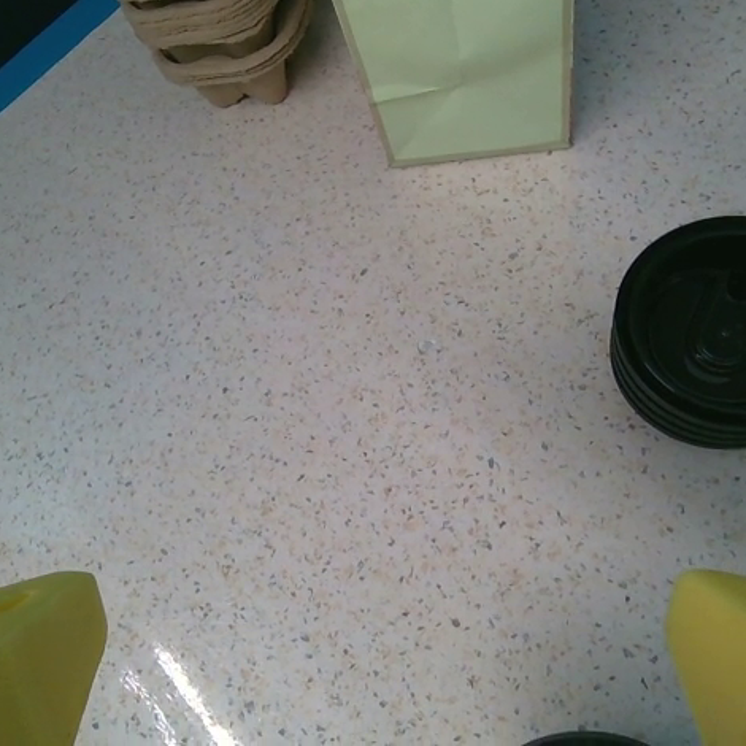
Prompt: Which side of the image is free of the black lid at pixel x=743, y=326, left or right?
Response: left

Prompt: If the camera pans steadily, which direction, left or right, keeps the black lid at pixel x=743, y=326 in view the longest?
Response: right

